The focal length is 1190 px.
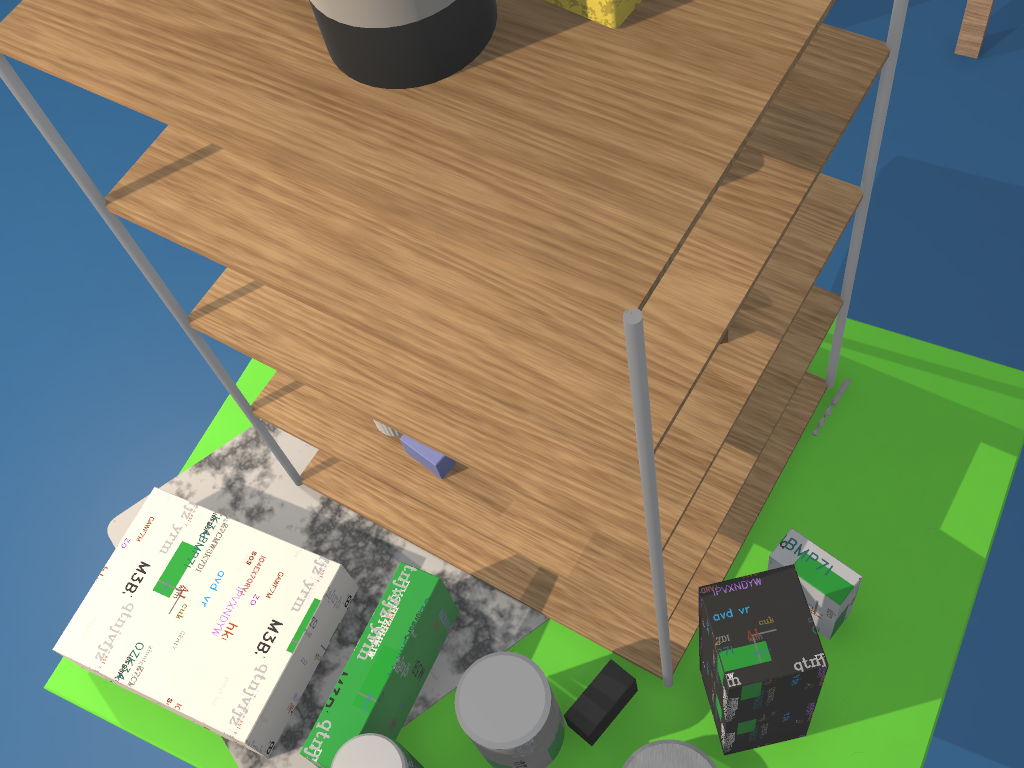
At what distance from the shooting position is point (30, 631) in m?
1.979

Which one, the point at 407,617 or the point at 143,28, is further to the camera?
the point at 407,617

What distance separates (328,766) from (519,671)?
0.537 feet

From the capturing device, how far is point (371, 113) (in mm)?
572

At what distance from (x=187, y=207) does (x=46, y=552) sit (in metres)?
1.486

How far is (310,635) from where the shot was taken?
3.307ft

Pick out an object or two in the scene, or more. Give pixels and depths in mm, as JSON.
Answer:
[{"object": "block", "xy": [428, 457], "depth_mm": 929}]

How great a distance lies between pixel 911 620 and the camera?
0.992 m

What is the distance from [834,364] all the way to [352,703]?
51.1 centimetres

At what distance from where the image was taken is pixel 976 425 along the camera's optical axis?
106.8cm

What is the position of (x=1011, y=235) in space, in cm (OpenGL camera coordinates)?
(87.6, 26.0, -208.4)

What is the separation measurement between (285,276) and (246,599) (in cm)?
40.5

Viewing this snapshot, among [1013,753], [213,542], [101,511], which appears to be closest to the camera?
[213,542]

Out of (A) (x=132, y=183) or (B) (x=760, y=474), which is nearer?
(A) (x=132, y=183)

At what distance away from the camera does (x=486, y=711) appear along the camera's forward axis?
89.4cm

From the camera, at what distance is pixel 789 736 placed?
0.947 meters

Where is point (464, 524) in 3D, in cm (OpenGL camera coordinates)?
(-3.7, -11.0, -92.7)

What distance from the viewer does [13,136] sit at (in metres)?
2.550
